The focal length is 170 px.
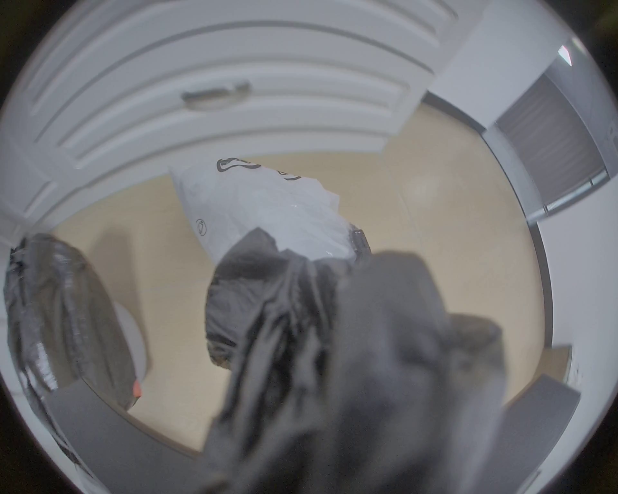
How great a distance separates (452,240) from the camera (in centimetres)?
40.6

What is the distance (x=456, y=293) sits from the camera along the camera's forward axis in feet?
1.170

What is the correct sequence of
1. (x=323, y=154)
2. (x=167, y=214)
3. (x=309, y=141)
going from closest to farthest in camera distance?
(x=167, y=214) < (x=309, y=141) < (x=323, y=154)

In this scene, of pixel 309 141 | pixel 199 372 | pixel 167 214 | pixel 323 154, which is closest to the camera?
pixel 199 372

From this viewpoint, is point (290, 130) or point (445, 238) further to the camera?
point (445, 238)

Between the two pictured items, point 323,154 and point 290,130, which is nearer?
point 290,130

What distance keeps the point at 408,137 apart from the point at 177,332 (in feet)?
2.944

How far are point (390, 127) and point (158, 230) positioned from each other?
56.2cm

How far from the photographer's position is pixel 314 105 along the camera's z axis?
248mm

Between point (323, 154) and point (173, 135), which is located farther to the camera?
point (323, 154)

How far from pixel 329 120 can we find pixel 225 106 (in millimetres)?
199

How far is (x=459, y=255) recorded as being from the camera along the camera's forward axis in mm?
397

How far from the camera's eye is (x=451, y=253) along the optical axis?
15.40 inches

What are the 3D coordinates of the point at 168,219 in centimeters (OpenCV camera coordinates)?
(-28.1, -5.4, 27.2)

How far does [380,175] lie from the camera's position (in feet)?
1.346

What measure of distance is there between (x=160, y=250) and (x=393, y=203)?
1.744ft

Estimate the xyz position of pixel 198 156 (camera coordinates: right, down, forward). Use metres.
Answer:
(-0.233, -0.191, 0.288)

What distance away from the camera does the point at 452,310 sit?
1.113 feet

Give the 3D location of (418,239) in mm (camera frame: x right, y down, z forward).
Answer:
(278, -19, 375)

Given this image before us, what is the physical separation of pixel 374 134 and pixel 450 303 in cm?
47.2

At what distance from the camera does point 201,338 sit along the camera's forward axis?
0.232m

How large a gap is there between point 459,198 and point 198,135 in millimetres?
817

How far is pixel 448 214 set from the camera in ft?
1.435
